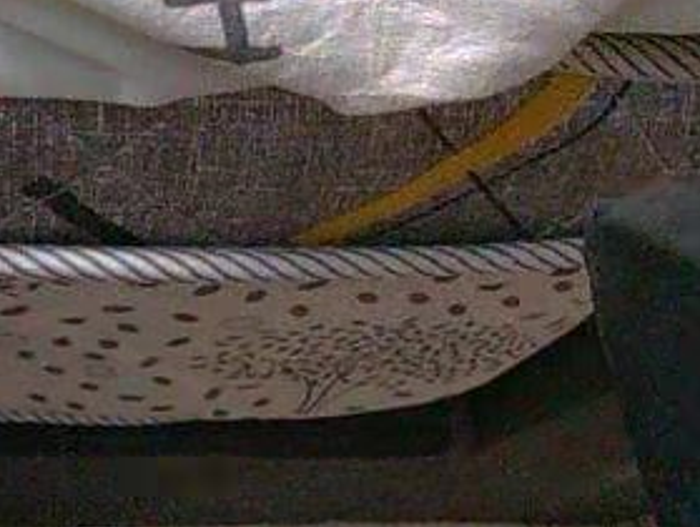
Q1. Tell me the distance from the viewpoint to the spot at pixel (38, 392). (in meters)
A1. 0.335 meters.

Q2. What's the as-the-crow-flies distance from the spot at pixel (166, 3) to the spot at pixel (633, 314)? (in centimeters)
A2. 8.8 centimeters.

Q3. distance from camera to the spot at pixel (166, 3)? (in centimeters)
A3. 15.2 centimeters.

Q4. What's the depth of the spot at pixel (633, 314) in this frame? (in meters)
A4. 0.097 meters.

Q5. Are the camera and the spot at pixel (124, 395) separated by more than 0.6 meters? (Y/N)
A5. N.

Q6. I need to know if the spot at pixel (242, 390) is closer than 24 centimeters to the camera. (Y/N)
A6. N.

